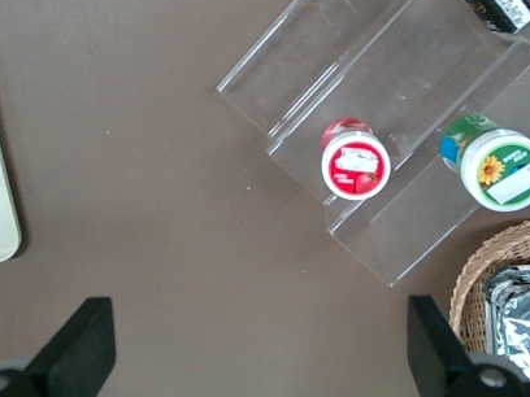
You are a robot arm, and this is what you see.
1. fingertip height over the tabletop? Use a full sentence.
To bring its tips level with the tabletop, the hand must descend 42.0 cm.
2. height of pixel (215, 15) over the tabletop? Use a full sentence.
Measured up from the tabletop, pixel (215, 15) is at 0.0 cm.
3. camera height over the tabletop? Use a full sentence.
The camera is 56.0 cm above the tabletop.
